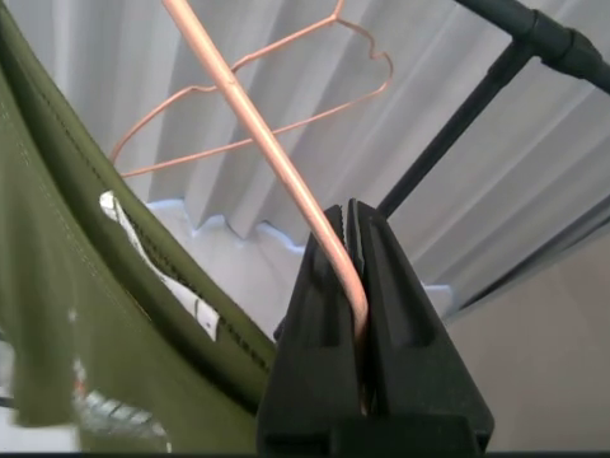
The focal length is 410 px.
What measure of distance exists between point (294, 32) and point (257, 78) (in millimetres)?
157

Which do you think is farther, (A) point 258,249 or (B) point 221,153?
(A) point 258,249

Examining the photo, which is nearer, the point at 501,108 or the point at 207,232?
the point at 501,108

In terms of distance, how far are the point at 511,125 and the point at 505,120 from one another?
0.031 m

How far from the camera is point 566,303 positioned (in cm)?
128.6

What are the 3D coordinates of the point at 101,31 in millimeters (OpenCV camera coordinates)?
(-490, -475, 977)

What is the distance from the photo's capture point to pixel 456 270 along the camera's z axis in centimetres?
167.8

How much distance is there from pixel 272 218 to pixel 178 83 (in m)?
0.574

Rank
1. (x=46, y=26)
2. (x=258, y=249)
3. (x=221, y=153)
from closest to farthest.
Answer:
(x=46, y=26) → (x=221, y=153) → (x=258, y=249)

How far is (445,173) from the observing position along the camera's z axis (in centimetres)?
129.6

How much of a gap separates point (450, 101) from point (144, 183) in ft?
3.160

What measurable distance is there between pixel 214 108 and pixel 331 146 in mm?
355

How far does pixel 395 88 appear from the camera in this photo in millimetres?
1100

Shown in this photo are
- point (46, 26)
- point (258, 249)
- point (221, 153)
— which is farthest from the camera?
point (258, 249)

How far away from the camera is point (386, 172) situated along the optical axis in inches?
51.57

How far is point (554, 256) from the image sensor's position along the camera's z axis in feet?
4.625

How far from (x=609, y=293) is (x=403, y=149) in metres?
0.738

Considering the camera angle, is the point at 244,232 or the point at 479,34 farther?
the point at 244,232

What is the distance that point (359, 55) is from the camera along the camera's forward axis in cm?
102.9

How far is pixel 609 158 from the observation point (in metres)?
1.225

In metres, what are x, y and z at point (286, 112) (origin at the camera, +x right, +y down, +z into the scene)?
(-0.052, -0.325, 1.145)

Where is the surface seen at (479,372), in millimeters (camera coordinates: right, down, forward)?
(645, 529, 1490)

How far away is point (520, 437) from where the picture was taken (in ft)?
4.203
